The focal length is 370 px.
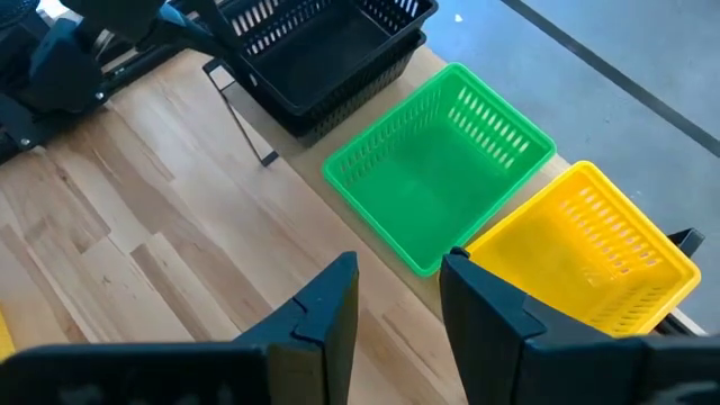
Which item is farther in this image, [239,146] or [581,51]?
[581,51]

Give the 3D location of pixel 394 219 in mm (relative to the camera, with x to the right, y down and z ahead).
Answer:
(25, 14, 322)

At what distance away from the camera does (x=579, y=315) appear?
0.30 metres

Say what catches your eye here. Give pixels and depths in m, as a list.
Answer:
- green basket (439, 180): 0.336 m
- yellow basket (585, 248): 0.314 m

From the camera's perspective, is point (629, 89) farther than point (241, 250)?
Yes

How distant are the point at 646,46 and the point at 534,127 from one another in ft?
6.29

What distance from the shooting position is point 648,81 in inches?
62.92

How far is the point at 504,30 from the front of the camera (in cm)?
165.8

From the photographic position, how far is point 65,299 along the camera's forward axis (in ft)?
1.41

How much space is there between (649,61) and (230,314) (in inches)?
80.15

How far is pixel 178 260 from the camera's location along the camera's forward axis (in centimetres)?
45.2

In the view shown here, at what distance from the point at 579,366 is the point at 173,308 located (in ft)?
1.55

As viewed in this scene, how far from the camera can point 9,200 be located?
470 millimetres

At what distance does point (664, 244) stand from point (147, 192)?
0.55 m

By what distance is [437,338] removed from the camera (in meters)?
0.43

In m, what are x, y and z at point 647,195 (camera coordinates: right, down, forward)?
(1.094, -0.033, 1.406)

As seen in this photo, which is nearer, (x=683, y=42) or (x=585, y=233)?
(x=585, y=233)

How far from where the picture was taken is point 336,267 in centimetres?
9.2
